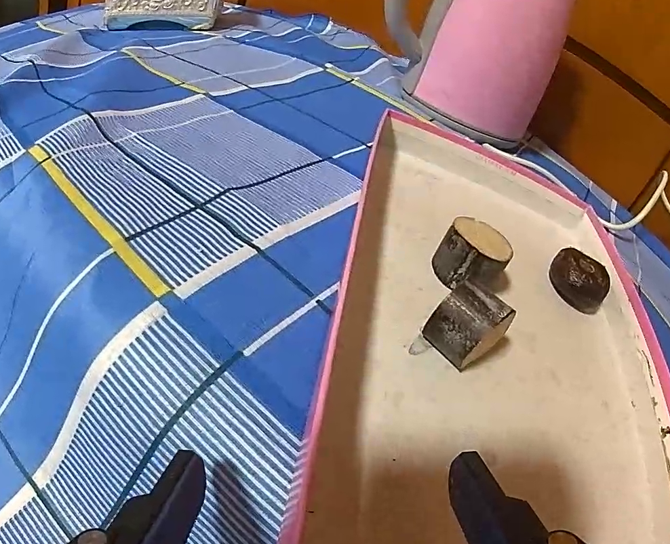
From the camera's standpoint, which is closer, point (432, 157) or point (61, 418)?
point (61, 418)

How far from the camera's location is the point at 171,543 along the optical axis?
73 millimetres

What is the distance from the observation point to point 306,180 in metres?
0.246

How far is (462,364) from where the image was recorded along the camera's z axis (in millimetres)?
161

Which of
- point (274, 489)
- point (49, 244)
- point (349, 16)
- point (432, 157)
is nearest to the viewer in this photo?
point (274, 489)

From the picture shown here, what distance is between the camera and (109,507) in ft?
0.397

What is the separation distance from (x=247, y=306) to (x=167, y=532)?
0.098 meters

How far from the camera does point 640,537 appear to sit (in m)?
0.126

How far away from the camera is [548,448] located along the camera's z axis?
15.0cm

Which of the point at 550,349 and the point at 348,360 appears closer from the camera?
the point at 348,360

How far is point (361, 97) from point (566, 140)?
1.009ft

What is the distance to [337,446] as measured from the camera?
127 millimetres

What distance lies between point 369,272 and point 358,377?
5.9 cm

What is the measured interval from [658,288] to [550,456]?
0.315 metres

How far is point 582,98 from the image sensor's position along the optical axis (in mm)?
454

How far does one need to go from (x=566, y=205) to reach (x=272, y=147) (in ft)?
0.767

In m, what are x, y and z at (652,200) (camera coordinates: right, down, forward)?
(0.328, -0.092, 0.340)

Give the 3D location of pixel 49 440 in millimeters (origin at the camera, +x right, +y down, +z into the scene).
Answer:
(-118, 64, 131)

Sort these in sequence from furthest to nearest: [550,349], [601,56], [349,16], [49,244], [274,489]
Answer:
[349,16]
[601,56]
[550,349]
[49,244]
[274,489]

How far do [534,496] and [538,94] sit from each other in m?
0.390

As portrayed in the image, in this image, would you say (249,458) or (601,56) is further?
(601,56)

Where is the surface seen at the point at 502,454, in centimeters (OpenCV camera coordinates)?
(6.6, 6.9, 14.2)

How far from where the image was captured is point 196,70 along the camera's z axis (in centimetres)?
36.5
